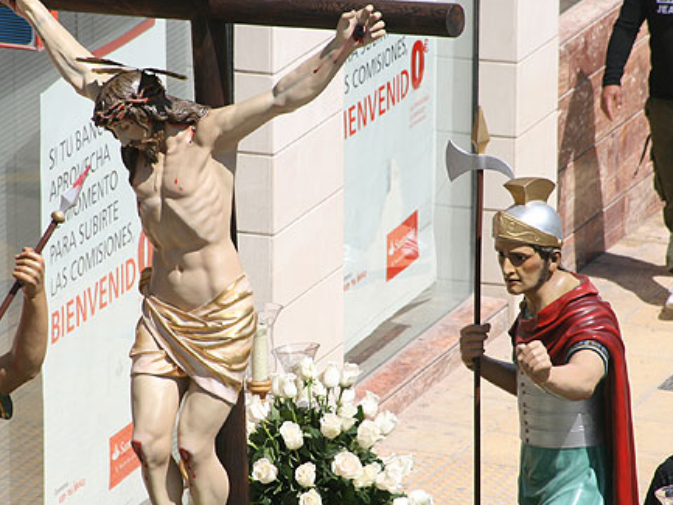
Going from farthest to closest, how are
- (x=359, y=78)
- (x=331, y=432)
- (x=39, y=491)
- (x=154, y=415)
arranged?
1. (x=359, y=78)
2. (x=39, y=491)
3. (x=331, y=432)
4. (x=154, y=415)

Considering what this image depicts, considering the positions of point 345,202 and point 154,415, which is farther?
point 345,202

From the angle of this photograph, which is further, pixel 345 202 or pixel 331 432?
pixel 345 202

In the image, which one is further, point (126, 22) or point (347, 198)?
point (347, 198)

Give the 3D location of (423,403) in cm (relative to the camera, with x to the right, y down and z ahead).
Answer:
(50, 87, 2433)

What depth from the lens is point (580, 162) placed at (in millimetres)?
28782

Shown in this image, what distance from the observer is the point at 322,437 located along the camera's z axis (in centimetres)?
1549

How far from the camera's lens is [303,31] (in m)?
21.2

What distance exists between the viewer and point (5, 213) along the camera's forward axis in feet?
60.6

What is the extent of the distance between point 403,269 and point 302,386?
9972 mm

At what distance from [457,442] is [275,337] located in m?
2.01

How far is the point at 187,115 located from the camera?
12.8 meters

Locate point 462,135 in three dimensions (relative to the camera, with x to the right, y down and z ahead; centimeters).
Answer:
(79, -73, 2652)

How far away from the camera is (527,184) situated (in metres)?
15.3

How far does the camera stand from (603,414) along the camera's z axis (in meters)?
15.5

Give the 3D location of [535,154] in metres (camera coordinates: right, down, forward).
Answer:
(1.26, -0.62, 26.86)

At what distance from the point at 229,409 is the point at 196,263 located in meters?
0.50

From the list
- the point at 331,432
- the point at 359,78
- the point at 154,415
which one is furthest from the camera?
the point at 359,78

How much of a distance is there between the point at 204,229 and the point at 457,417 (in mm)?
11110

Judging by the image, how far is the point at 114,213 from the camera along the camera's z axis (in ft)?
65.7

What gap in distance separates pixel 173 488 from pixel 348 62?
10029 mm

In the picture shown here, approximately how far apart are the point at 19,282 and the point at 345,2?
1458mm

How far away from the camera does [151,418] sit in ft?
42.2
